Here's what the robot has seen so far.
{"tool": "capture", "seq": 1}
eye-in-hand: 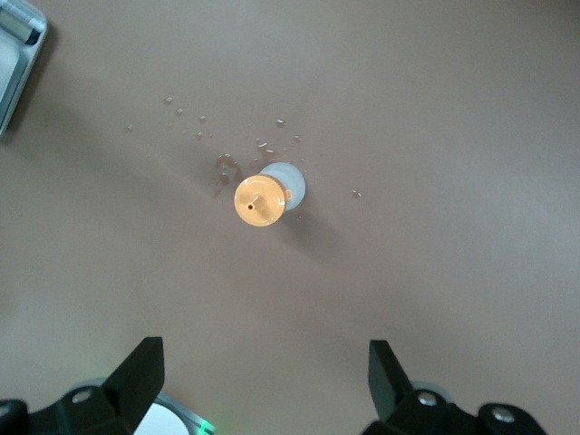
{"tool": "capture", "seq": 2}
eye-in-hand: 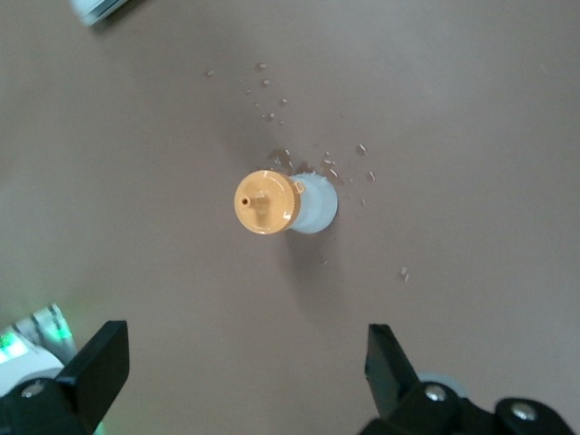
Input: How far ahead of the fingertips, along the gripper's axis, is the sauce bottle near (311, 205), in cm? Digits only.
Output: 18.6
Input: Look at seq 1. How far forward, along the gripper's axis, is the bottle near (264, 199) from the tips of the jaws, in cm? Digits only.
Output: 19.9
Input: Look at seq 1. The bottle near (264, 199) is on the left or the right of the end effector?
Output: left
